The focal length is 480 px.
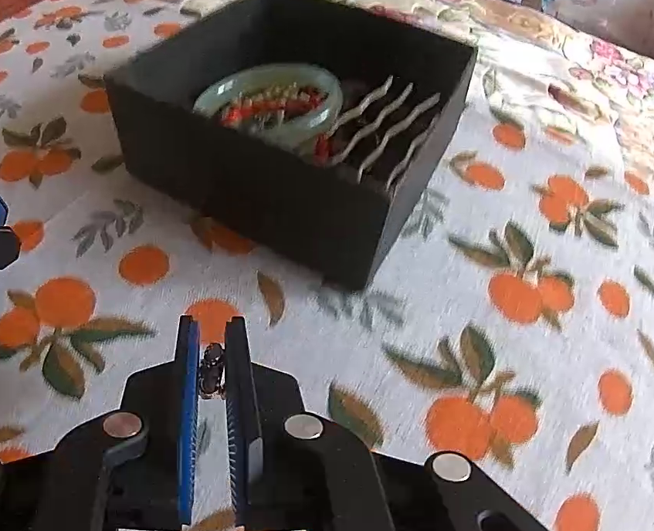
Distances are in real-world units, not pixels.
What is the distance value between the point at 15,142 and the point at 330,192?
19.2 cm

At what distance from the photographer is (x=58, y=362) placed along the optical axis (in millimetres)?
152

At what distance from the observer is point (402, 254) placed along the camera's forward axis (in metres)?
0.201

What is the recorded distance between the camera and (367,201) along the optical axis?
0.146 metres

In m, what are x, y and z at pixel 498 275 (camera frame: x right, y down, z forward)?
(0.075, 0.006, 0.199)

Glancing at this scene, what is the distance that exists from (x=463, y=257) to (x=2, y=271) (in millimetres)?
200

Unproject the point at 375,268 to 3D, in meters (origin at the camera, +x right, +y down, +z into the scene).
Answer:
(0.018, 0.001, 0.179)

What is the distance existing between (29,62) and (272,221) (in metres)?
0.251

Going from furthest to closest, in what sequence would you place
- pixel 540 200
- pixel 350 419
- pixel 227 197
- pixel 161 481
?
pixel 540 200 > pixel 227 197 > pixel 350 419 > pixel 161 481

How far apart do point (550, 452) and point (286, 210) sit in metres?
0.136

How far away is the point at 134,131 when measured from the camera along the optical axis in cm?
18.1

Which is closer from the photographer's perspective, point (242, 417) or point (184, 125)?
point (242, 417)

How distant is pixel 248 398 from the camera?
8.9cm

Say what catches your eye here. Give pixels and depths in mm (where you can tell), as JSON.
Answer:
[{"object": "bangle", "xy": [266, 82]}, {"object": "box", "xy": [276, 190], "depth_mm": 163}]

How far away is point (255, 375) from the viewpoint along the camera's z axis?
0.097 m

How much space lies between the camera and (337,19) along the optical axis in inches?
9.12

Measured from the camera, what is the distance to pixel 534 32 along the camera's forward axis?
104.8 centimetres

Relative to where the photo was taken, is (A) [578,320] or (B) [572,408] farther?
(A) [578,320]
